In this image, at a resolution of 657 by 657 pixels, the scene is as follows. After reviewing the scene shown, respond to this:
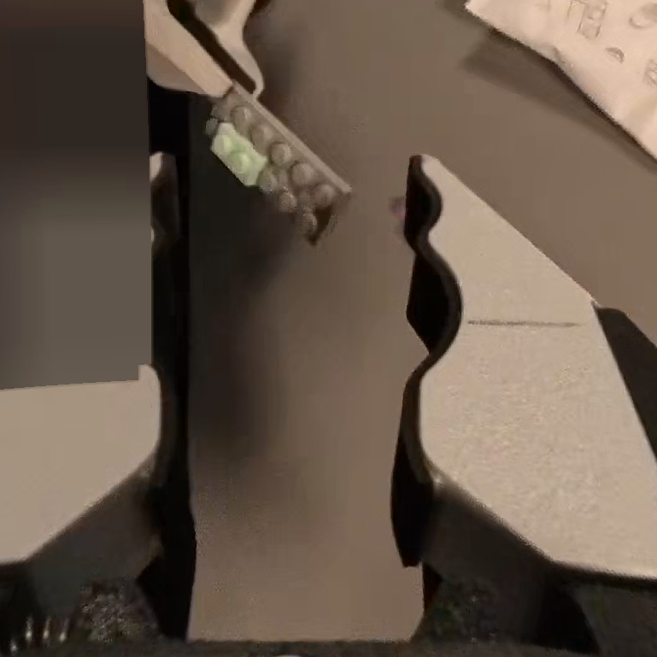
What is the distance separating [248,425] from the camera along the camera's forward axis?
0.877ft

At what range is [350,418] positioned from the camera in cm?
24.6

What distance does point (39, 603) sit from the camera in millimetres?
66

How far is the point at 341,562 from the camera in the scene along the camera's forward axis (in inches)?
9.44

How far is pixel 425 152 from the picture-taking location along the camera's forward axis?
0.247 metres

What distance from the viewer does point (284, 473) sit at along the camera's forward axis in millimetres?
256

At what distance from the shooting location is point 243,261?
0.283 m

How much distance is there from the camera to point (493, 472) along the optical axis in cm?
7.5

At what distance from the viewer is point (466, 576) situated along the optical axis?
7.4cm
